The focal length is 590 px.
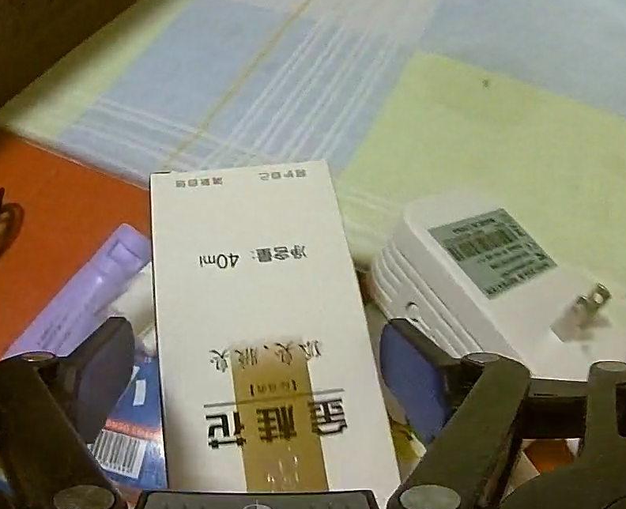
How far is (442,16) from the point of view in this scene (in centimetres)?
31.8

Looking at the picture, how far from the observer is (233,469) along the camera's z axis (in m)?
0.141

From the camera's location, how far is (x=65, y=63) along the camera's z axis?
0.328 m

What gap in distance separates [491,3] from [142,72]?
0.695 feet

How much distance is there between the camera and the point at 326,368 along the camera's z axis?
0.156 metres

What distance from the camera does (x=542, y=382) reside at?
0.094m

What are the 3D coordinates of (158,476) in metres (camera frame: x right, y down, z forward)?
(-0.048, 0.072, 0.176)

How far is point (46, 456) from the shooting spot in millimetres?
66

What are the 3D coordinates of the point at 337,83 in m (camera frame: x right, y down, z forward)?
(0.013, -0.088, 0.298)

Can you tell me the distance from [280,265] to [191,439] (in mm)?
55

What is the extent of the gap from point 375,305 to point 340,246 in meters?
0.045

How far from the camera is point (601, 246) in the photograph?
0.778 feet

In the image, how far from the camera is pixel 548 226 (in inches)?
9.66

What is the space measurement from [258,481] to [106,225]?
16.6cm

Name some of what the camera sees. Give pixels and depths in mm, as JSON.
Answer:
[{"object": "white carton", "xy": [258, 314], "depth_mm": 162}, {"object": "lilac tube", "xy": [84, 297], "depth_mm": 220}, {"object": "white plug adapter", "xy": [480, 273], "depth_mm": 182}]

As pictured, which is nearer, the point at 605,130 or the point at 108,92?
the point at 605,130

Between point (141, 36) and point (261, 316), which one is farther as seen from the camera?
point (141, 36)
